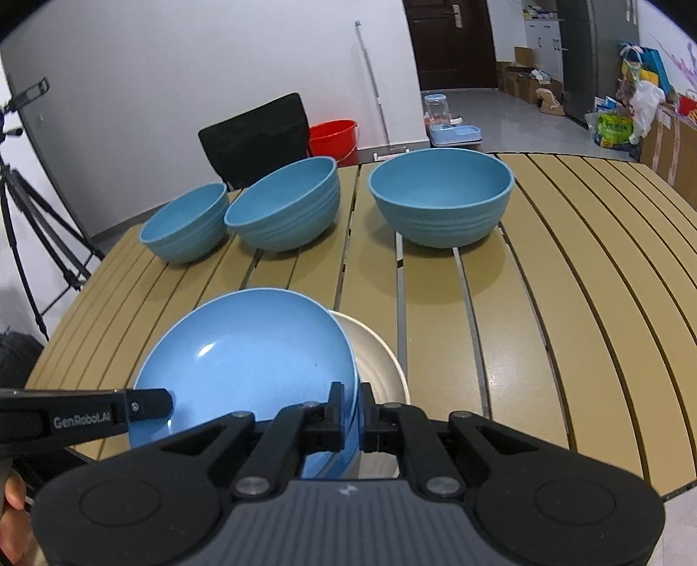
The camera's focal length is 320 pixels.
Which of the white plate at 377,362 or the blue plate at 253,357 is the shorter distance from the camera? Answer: Should be the blue plate.
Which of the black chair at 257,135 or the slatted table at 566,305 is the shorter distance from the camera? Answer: Should be the slatted table.
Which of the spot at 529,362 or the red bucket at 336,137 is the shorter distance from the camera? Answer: Should be the spot at 529,362.
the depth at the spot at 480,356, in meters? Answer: Somewhere near 0.232 m.
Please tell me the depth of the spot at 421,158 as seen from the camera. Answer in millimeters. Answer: Close to 337 mm.
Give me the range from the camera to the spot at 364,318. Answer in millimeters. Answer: That's 280 mm.
